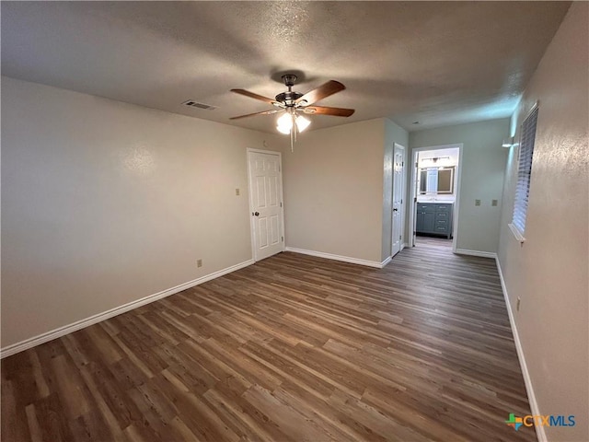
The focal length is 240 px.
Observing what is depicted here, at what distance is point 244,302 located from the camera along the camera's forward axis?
3.12 m

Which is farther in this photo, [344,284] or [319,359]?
[344,284]

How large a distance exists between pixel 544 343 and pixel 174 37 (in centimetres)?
303

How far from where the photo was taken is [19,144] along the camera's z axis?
219cm

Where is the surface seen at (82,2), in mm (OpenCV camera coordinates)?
(-1127, -1162, 1282)

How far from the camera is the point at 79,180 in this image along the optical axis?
2.55m

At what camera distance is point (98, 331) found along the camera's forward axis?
8.50 feet

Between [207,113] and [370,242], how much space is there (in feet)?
10.6

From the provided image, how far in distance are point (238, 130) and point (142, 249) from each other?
94.3 inches

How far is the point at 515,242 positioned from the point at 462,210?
2.29m

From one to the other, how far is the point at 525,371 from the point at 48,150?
4.54m

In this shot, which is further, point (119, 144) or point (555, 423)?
point (119, 144)

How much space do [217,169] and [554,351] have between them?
13.1 feet

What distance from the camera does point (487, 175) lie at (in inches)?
170

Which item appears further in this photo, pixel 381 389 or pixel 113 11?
pixel 381 389

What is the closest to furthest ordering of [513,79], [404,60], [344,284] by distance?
[404,60] < [513,79] < [344,284]

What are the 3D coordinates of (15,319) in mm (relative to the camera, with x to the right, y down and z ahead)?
(-2603, 922, 2248)

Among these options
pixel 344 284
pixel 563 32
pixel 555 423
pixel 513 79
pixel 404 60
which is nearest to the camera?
pixel 555 423

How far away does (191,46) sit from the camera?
1.72 metres

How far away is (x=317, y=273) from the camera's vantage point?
403 cm

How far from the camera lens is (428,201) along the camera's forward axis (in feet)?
21.5

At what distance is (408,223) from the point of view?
529 cm

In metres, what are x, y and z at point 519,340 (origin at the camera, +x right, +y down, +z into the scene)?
(1.93, 1.02, 2.06)
